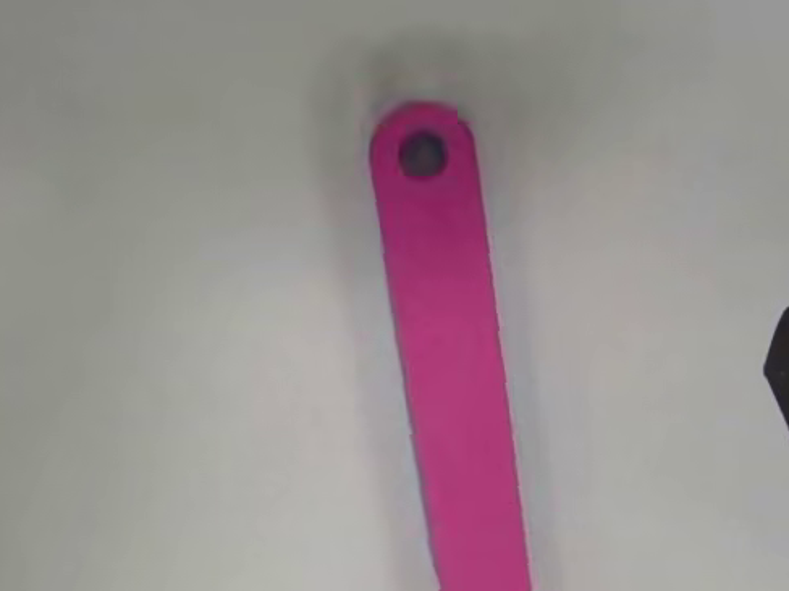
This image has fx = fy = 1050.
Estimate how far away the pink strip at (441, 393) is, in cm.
21.0
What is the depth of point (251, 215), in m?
0.21
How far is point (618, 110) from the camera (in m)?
0.20
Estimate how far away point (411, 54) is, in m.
0.20
